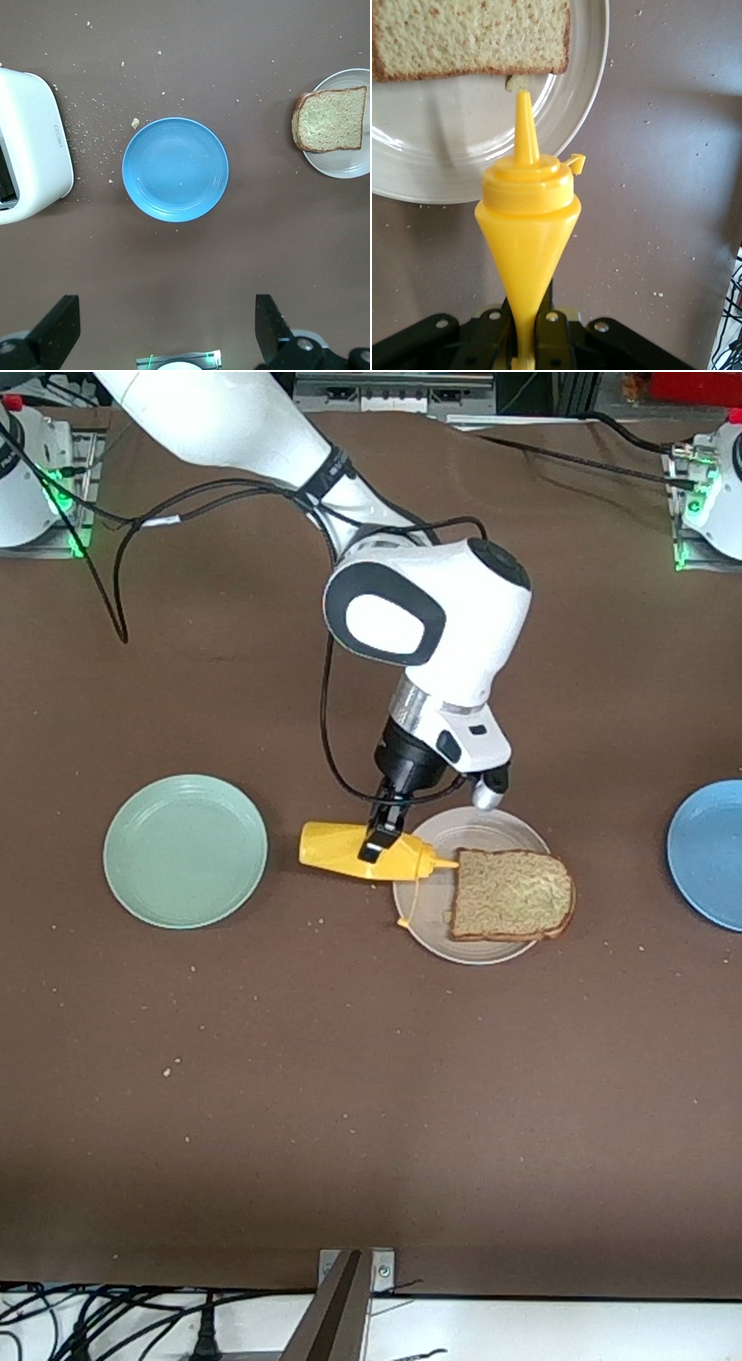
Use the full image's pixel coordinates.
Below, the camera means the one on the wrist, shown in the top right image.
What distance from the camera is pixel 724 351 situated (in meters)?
0.719

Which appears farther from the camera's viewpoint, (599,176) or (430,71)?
(599,176)

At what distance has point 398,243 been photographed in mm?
201

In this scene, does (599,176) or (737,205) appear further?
(737,205)

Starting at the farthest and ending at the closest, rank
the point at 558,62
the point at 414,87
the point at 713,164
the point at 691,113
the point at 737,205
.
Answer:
the point at 737,205 > the point at 713,164 > the point at 691,113 > the point at 558,62 > the point at 414,87

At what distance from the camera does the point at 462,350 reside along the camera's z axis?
0.091 m

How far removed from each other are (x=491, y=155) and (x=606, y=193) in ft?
0.449

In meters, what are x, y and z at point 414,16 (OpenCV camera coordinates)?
(-0.069, -0.082, 0.143)

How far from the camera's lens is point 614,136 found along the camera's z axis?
0.921ft

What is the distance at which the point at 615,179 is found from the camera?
0.989ft

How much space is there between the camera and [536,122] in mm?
218

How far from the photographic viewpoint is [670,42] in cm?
28.0

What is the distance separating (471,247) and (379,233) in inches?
2.64

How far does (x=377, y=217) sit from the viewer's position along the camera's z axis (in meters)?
0.188

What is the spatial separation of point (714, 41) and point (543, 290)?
1.063 feet

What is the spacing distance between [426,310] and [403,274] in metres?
0.040

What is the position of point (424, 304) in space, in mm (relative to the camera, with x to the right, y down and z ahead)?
(-103, 93, 228)
